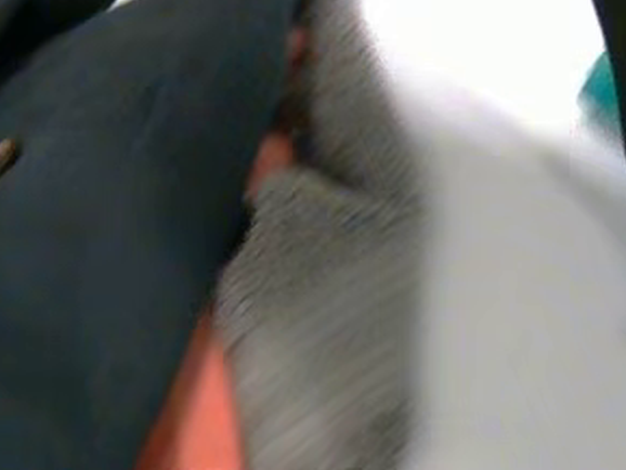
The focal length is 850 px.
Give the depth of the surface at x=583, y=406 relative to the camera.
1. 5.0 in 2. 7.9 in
2
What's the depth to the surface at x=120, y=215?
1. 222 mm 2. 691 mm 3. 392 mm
1
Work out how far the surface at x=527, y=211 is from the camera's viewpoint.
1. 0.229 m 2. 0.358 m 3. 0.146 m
1
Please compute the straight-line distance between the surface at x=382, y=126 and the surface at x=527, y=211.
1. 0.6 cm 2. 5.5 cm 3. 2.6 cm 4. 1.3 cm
2
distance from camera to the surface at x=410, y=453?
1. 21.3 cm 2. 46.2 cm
1
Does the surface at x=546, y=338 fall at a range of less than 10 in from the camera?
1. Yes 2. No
1
